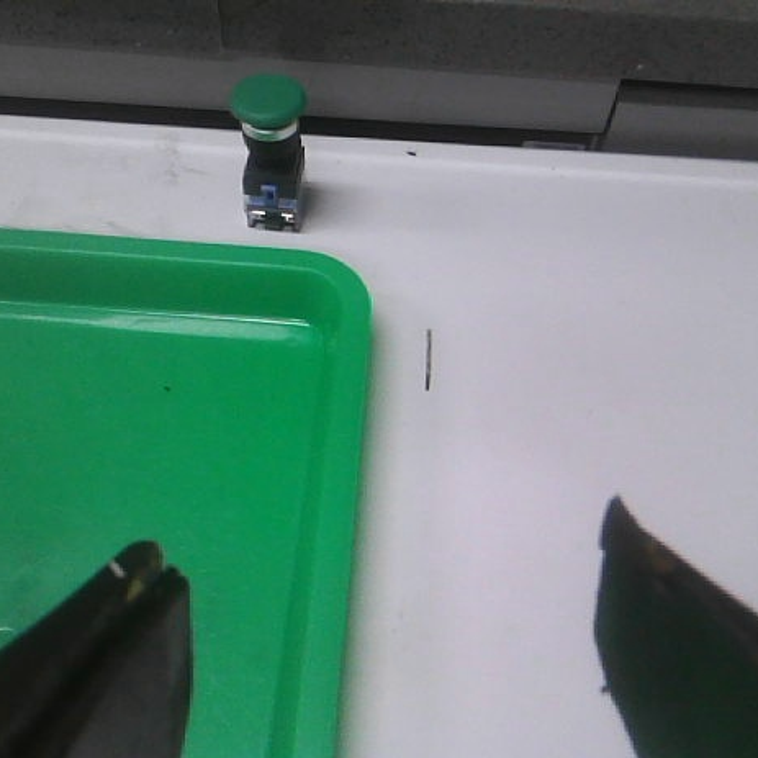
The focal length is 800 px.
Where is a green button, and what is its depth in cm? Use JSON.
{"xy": [269, 102], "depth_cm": 39.6}
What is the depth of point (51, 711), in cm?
7.4
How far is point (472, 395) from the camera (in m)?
0.388
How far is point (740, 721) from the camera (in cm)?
7.3
